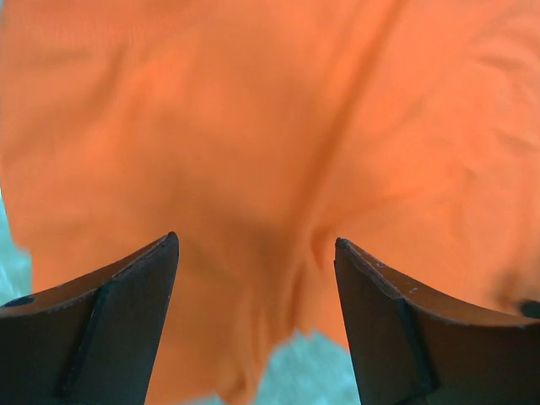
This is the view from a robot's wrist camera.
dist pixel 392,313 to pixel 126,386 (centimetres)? 8.0 centimetres.
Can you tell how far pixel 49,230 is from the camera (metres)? 0.197 metres.
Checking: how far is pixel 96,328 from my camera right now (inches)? 3.2 inches.
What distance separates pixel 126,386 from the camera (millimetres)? 98 millimetres.
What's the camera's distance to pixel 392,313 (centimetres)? 8.1 centimetres.
